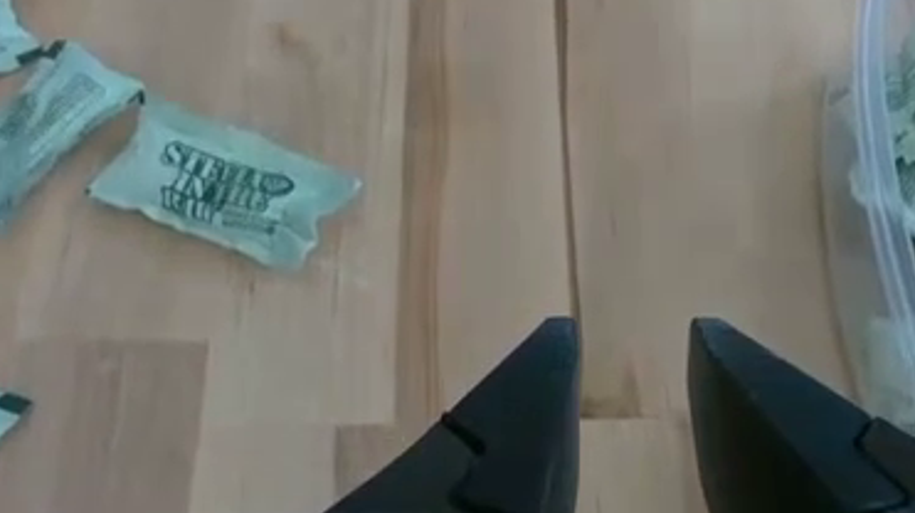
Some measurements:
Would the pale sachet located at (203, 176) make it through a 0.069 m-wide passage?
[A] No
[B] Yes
[B]
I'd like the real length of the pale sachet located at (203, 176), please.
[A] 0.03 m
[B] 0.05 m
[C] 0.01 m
[B]
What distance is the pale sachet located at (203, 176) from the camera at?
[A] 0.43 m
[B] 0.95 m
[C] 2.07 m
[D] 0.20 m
[D]
